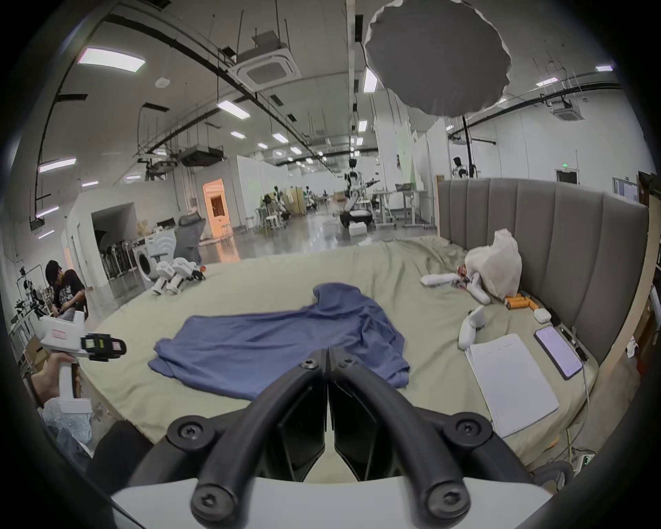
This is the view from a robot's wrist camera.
- Tell me which of pixel (191, 354) and pixel (184, 157) is more distant from the lens.
a. pixel (191, 354)
b. pixel (184, 157)
- b
- How far from the camera would you say pixel (434, 196) is?
a. 6 ft
b. 10 ft
- b
- How much further away from here is pixel (392, 205) than pixel (425, 305)?
a. 66 ft
b. 14 ft
c. 141 ft
d. 31 ft
- b
- Pixel (425, 305) is how far from pixel (449, 161)?
a. 5 ft
b. 8 ft
- b
- What's the distance to pixel (332, 95) from the camera position?
a. 18 ft
b. 9 ft
- a
- Give me the depth of pixel (449, 161).
a. 5 ft
b. 7 ft
- b
